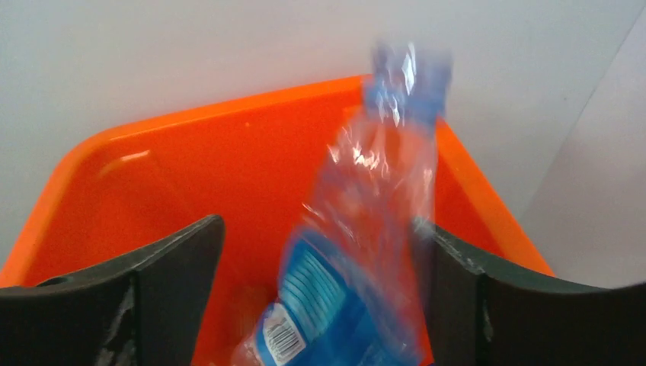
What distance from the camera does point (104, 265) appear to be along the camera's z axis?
89 millimetres

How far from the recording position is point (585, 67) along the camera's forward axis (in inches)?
14.21

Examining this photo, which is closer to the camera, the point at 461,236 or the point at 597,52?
the point at 461,236

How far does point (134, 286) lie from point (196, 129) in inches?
8.81

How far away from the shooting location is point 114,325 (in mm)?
74

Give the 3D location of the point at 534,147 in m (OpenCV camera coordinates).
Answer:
(0.280, -0.046, 0.447)

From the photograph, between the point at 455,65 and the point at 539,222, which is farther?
the point at 539,222

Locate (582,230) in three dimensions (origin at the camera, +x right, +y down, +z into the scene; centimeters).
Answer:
(35.7, 6.9, 46.1)

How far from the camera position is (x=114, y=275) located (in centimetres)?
7.8

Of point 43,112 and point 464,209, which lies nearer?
point 464,209

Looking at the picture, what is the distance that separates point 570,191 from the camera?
0.465 metres

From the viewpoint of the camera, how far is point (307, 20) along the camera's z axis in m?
0.270

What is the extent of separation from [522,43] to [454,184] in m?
0.209

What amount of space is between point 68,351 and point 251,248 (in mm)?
355

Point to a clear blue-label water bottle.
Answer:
(366, 229)

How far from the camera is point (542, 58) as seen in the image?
0.342 m

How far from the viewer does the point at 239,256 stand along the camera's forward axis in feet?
1.364

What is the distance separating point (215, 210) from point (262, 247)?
8.9 centimetres
